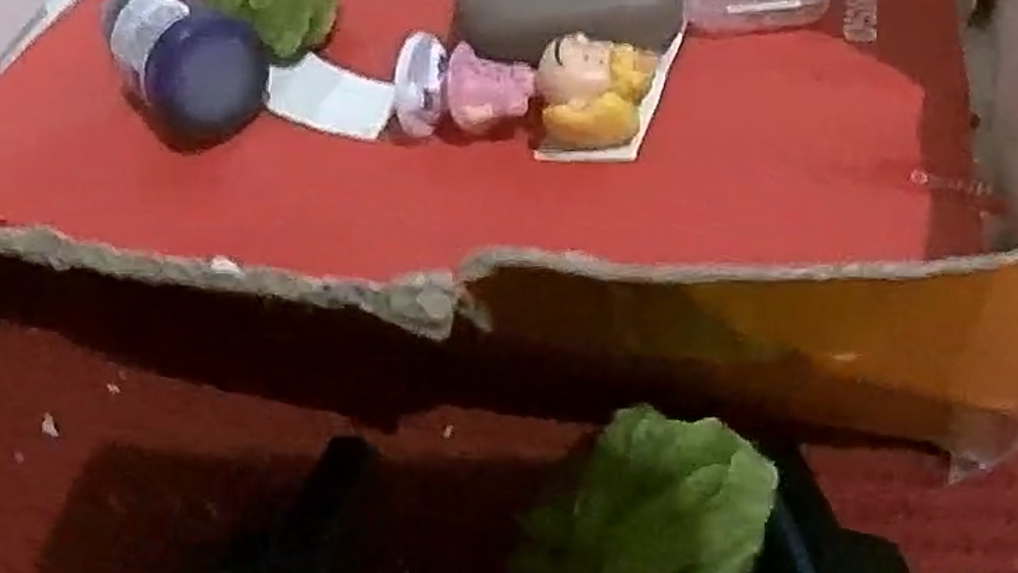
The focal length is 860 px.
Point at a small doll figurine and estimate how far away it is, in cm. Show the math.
Location: (590, 81)
Opposite edges: (577, 149), (603, 42)
Size in pixels = √((603 − 577)² + (149 − 42)²) = 110 px
Real size ≈ 2.1 cm
Depth = focal length × real size / size in pixels = 860 × 2.1 / 110 = 16.4 cm
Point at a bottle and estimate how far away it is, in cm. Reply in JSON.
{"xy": [193, 63], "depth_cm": 16.4}
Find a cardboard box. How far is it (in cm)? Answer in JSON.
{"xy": [878, 222], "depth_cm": 13.8}
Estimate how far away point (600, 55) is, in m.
0.155
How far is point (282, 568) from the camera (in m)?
0.082
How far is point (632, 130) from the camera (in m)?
0.159
